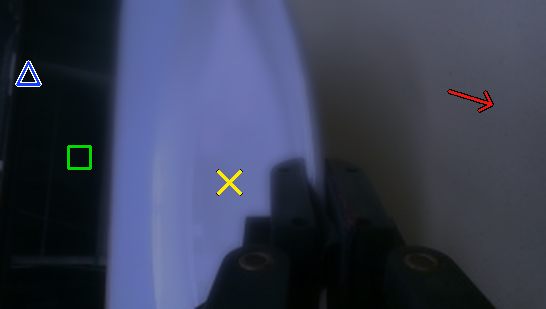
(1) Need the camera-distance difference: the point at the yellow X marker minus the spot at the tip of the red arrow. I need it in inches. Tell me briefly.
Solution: The gap is 3.3 in.
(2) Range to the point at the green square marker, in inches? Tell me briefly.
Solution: Approximately 66.8 in.
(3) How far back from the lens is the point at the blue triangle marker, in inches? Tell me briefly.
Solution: The point at the blue triangle marker sits about 51.1 in away.
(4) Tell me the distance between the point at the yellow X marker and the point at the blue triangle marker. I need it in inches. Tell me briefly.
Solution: Roughly 52.1 in in a straight line.
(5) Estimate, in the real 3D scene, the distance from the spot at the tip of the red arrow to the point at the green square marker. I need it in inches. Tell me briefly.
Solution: I'd say 69.9 in.
